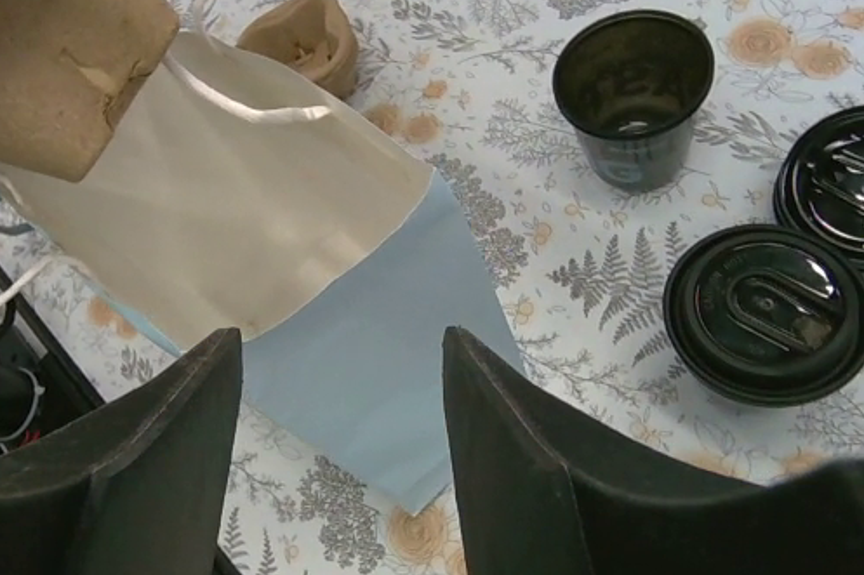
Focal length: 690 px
Q1. Cutting a taut straight cable from the camera to each object, which object, the black lid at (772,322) or the black coffee cup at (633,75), gets the shorter cable?
A1. The black lid

Q2. I want to add a text label beside the black lid on its side facing the gripper. Should it go to the right or left of the black lid?
A2. Left

Q3. If you stood in front of the camera, facing it, which way, left or right, would you turn your head to look straight at the black lid?
A3. Left

Q4. First claim: the black lid is closer to the camera than the black coffee cup. Second claim: the black coffee cup is closer to the camera than the black lid. Which should be rejected, the first claim or the second claim?
A4. The second claim

Q5. To centre the black coffee cup in the next shot, should the wrist yaw right or left?
A5. Right

